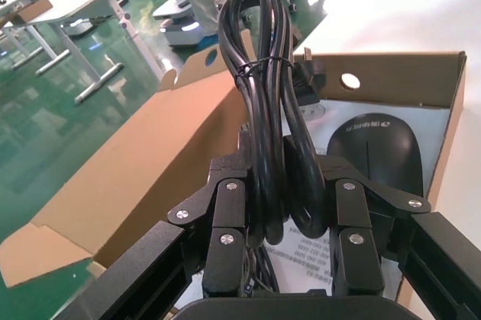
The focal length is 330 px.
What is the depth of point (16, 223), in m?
1.704
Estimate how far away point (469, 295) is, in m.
0.079
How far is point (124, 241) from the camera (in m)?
0.246
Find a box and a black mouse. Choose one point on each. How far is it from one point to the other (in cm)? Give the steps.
Box: pixel (24, 15), depth ≈ 165.0 cm
Black mouse: pixel (376, 156), depth ≈ 20.8 cm
Offset across the image ≈ 136.5 cm
Depth offset = 165.0 - 20.8 = 144.2 cm
Total distance = √(offset across the image² + depth offset²) = √(136.5² + 144.2²) = 198.6 cm
